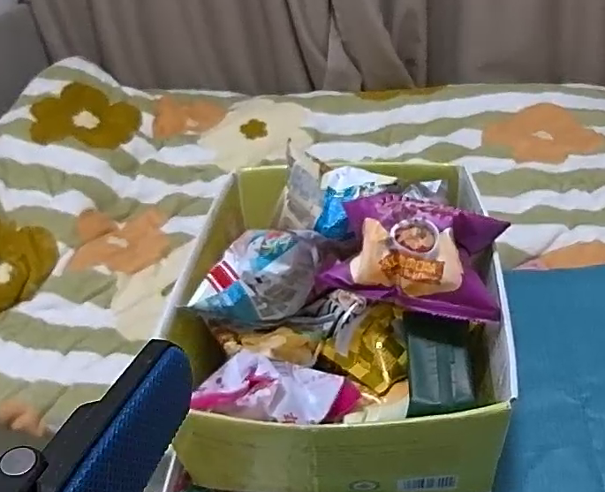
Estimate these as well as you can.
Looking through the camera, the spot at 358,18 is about 1.39 m away.
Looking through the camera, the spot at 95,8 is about 1.48 m away.
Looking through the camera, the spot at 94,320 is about 0.95 m away.
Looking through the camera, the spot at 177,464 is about 0.47 m away.
